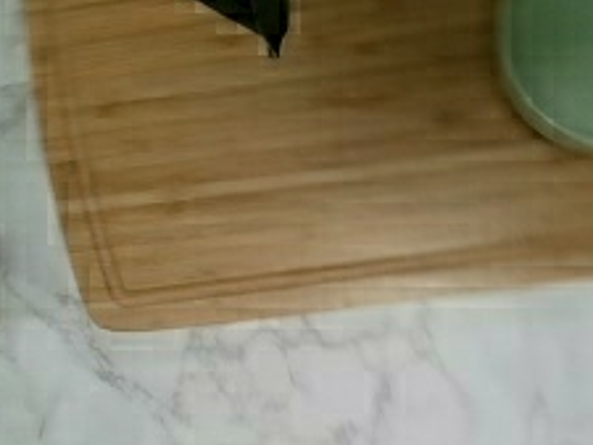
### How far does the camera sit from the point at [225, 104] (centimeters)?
45.5 cm.

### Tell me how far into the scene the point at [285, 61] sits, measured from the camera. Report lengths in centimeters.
45.3 cm.

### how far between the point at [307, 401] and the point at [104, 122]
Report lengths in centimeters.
19.5 cm.

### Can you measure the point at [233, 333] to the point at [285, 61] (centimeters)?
15.7 cm.

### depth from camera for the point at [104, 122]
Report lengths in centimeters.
46.2 cm.

